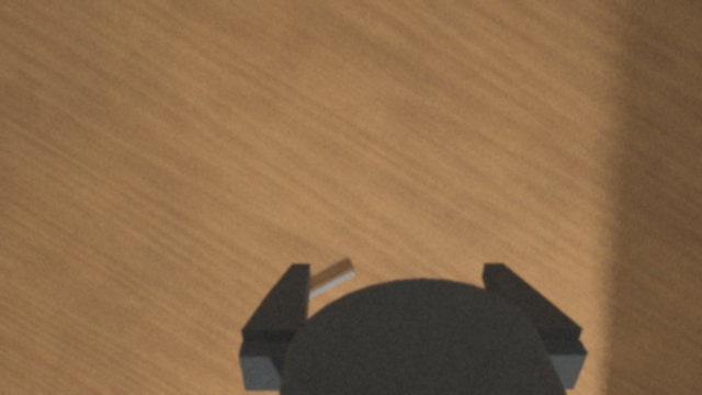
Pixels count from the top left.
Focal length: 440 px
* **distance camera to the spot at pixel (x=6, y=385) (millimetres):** 385
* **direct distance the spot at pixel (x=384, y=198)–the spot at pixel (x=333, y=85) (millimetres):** 76
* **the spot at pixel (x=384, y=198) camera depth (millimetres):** 281
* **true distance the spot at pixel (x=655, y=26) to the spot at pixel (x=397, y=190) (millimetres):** 161
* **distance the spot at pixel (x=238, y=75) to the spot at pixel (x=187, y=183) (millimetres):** 82
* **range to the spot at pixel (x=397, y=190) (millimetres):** 278
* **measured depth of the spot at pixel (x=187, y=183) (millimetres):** 299
